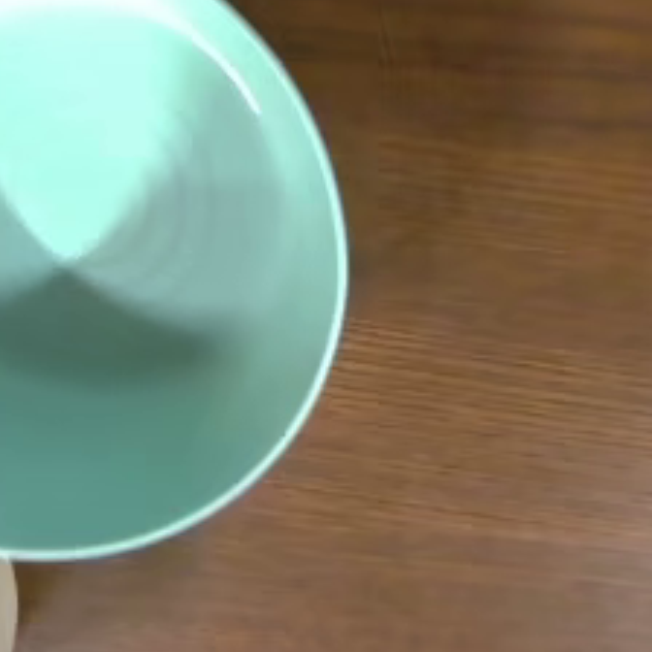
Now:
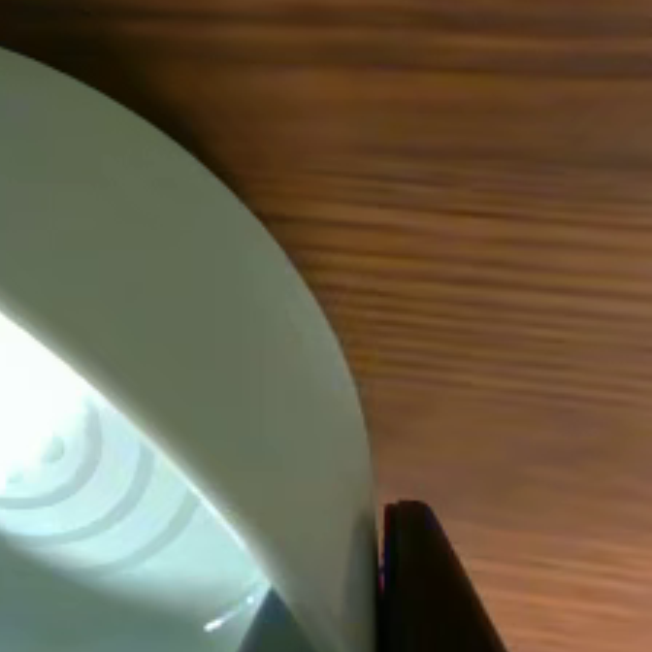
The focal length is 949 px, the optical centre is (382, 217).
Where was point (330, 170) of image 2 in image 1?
[447, 125]
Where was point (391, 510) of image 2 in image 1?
on the gripper
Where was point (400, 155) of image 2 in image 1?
[483, 118]
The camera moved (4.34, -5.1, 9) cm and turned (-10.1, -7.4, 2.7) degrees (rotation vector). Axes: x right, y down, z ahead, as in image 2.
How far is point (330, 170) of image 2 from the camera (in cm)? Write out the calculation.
Same point in image 1: (447, 125)
Lens distortion: small
Without the rotation = (447, 125) rotated by (10.1, 7.4, -2.7) degrees = (568, -58)
Shift in x = 568 − 330 = 238 px
Pixels from centre = 568 − 382 = 186 px
Depth = (focal length × move right − pixels from centre × move ahead) ÷ shift = (949 × 4.34 − 186 × 9) ÷ 238 = (4118.66 − 1674) ÷ 238 = 2444.66 ÷ 238 = 10.3 cm
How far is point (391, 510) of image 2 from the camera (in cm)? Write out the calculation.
Same point in image 1: it moves with the camera, so can't triangulate
Estimated depth ≈ 9.1 cm
